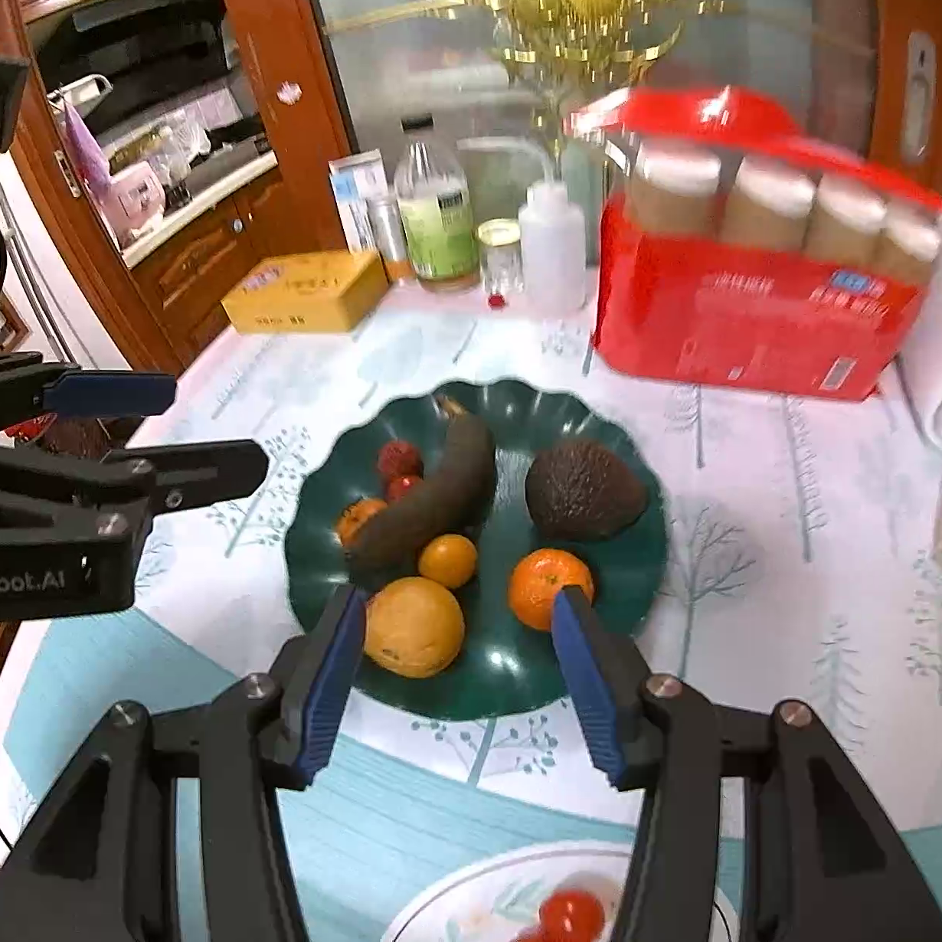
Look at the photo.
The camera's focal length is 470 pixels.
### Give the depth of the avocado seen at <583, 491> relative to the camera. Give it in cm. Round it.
approx. 25 centimetres

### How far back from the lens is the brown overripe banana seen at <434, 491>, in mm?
approx. 276 millimetres

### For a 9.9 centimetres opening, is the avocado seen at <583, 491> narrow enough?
yes

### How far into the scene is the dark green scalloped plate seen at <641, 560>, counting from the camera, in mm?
approx. 257 millimetres

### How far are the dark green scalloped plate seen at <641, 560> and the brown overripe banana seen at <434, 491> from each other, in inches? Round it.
approx. 5 inches

